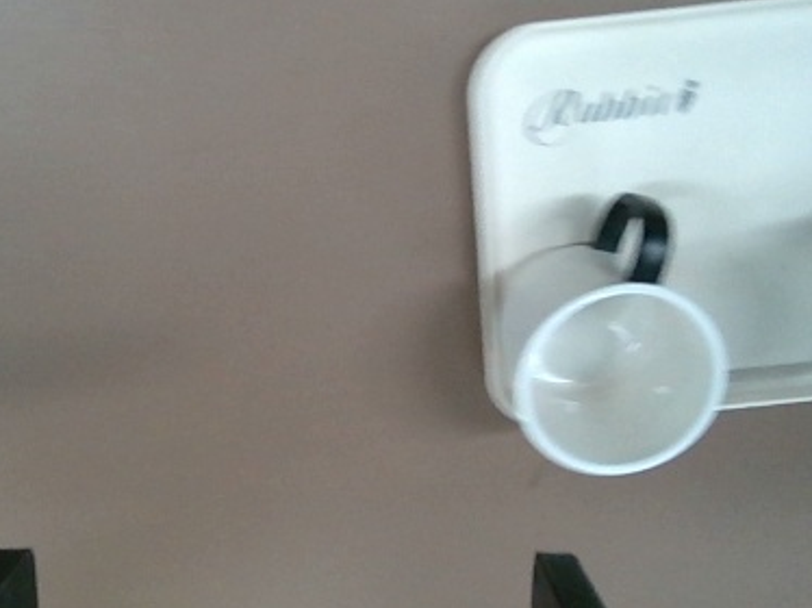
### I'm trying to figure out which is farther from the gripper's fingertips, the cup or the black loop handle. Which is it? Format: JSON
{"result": "cup"}

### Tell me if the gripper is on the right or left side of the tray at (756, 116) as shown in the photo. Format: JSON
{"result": "left"}

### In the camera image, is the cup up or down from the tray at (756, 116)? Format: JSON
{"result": "down"}

